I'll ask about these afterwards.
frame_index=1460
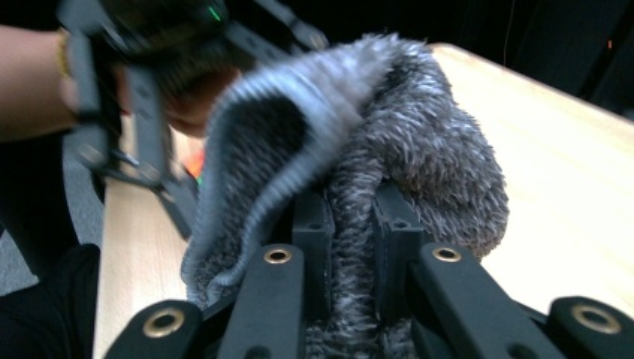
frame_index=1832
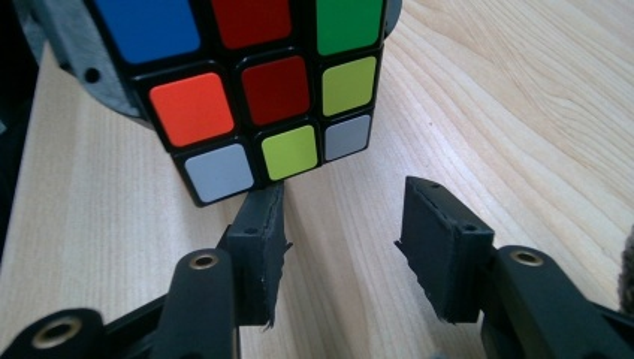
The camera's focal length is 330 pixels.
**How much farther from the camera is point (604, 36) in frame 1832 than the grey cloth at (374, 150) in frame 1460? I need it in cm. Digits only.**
13.2

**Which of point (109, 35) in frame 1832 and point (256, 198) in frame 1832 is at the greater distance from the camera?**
point (256, 198) in frame 1832

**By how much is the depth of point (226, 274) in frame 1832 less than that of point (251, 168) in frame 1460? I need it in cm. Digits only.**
2.2

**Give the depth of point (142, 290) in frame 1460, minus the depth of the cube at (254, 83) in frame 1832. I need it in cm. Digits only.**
14.6

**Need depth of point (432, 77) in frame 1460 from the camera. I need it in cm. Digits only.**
9.1

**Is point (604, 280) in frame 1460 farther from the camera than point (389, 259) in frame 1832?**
yes

